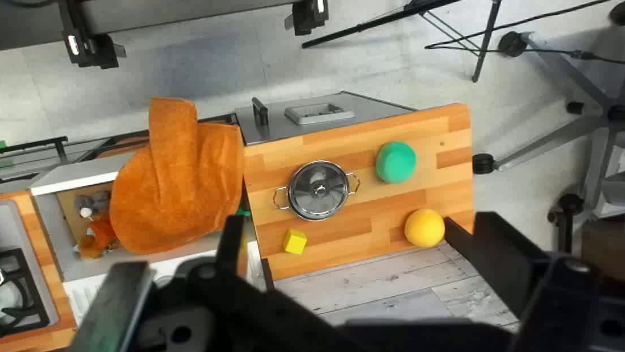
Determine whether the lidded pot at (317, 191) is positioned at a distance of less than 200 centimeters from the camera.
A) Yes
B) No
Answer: A
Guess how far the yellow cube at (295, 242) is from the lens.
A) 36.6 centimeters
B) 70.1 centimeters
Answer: B
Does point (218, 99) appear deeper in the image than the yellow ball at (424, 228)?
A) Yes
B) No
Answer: A
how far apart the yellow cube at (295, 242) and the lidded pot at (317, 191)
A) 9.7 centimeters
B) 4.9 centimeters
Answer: A
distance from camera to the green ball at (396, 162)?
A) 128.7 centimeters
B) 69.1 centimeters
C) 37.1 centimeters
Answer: B
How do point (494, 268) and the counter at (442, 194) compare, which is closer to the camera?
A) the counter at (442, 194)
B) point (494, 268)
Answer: B
